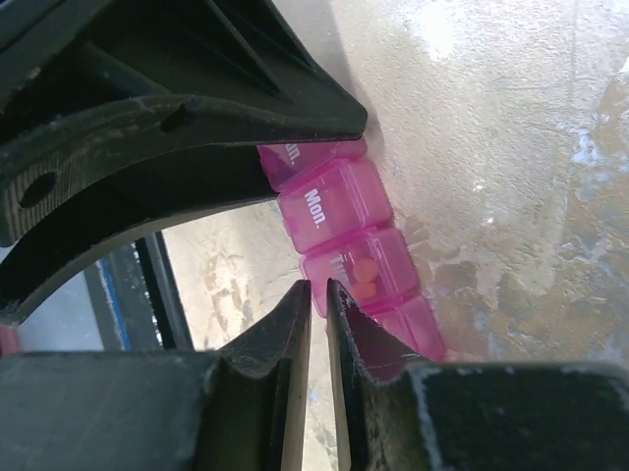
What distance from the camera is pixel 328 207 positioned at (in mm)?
148

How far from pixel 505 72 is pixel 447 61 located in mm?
20

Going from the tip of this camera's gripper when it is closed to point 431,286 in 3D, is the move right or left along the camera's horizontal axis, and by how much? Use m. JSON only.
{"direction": "right", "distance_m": 0.044}

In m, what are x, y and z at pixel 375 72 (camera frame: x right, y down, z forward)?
(0.021, -0.066, 0.150)

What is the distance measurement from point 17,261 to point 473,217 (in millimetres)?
143

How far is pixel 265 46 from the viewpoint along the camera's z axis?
0.406ft

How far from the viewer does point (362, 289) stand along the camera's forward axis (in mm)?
146

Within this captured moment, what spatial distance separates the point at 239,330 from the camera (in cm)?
9.3

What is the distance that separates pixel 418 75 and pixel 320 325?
4.73 inches

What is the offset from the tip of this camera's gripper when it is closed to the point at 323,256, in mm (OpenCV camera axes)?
(2, -12, 4)

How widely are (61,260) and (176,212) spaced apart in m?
0.039

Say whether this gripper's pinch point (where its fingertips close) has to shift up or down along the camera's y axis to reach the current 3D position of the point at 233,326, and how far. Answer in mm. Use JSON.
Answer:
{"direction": "down", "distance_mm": 35}

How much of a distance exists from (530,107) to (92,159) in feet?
0.397

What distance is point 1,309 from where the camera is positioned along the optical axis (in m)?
0.104

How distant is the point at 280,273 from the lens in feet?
0.672

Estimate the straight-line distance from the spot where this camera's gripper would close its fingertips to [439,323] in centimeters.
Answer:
5.0

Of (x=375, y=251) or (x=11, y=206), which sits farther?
(x=375, y=251)

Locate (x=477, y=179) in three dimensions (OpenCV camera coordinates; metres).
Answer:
(0.053, -0.022, 0.133)

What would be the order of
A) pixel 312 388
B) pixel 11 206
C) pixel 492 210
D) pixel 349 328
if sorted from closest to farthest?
pixel 11 206 < pixel 349 328 < pixel 492 210 < pixel 312 388

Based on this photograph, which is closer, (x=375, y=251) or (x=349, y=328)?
(x=349, y=328)

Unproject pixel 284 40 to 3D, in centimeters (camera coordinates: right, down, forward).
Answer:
(-1.3, -6.7, 12.7)

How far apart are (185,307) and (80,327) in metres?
0.210

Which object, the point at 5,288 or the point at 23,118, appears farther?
the point at 5,288

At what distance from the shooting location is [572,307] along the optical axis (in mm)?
121

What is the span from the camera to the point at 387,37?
144mm

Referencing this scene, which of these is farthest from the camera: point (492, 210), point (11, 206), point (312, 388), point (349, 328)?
point (312, 388)

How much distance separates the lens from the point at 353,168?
0.143 meters
